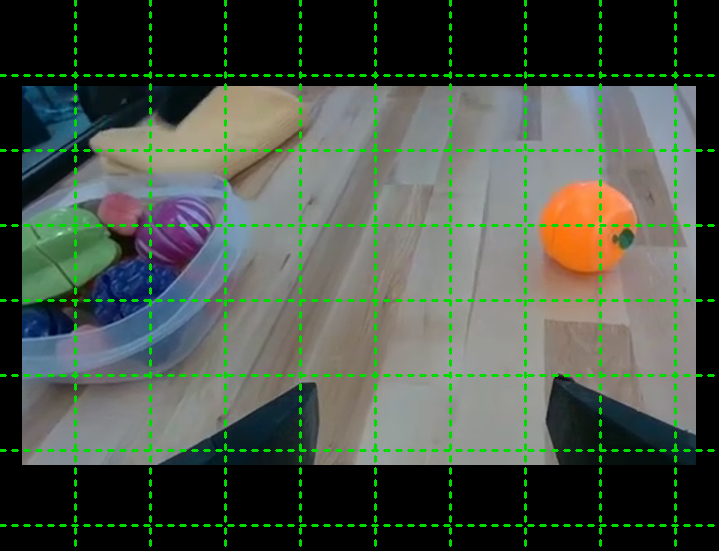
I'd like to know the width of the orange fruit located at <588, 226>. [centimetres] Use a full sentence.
From the image, the width of the orange fruit located at <588, 226> is estimated at 5.6 centimeters.

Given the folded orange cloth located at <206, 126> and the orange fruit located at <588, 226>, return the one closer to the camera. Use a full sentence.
From the camera's viewpoint, the closer of the folded orange cloth located at <206, 126> and the orange fruit located at <588, 226> is the orange fruit.

